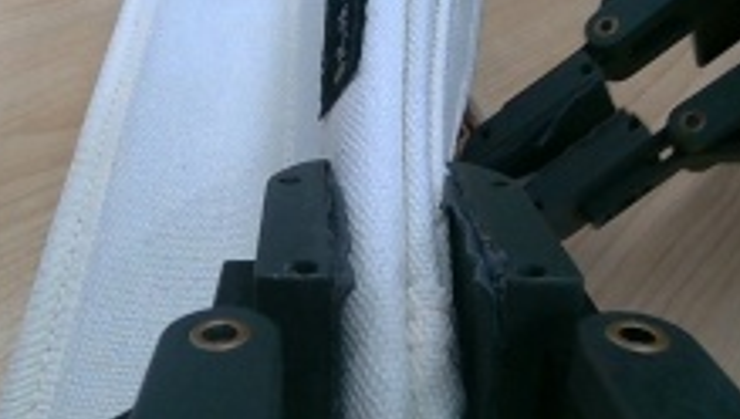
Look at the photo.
Prompt: The spot at (342, 65) is how far from the spot at (511, 18)?
A: 17.5 centimeters B: 51.4 centimeters C: 10.2 centimeters D: 30.0 centimeters
Response: A

Prompt: the depth at the spot at (511, 18)?
A: 64.7 centimeters B: 141.2 centimeters C: 307.8 centimeters D: 29.7 centimeters
Response: D

Prompt: Depth estimate for the spot at (278, 407), please.
A: 12.1 centimeters B: 6.6 centimeters C: 2.0 centimeters D: 3.6 centimeters
Response: B

